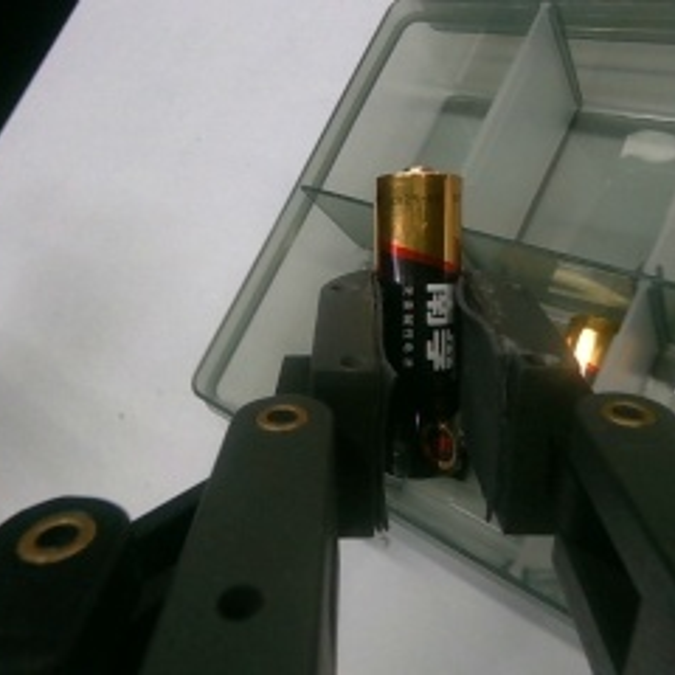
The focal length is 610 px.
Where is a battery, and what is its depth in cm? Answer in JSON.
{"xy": [417, 203], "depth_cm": 8.5}
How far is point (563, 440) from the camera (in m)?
0.076
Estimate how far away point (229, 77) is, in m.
0.283
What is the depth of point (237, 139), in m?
0.264
